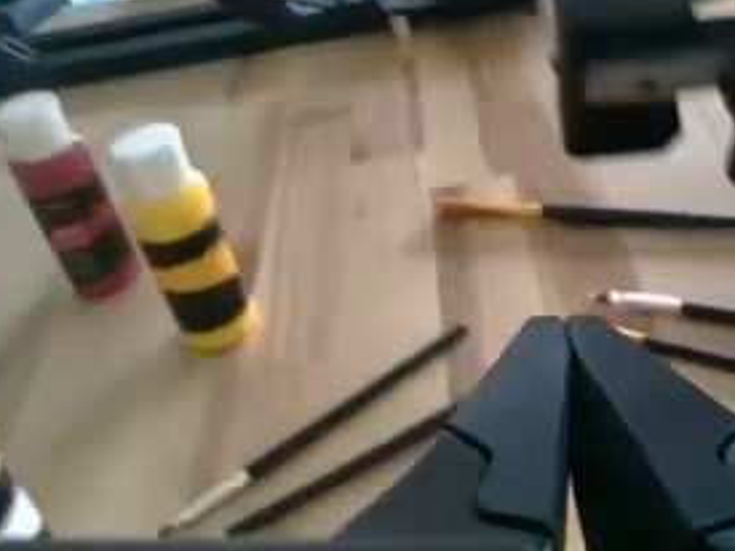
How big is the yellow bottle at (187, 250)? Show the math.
Real size ≈ 10.4 cm
Opposite edges: (138, 126), (227, 350)
Apparent size = √((227 - 138)² + (350 - 126)²) = 241 px
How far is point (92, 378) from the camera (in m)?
0.37
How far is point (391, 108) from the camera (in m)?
0.54
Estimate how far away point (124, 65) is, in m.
0.64
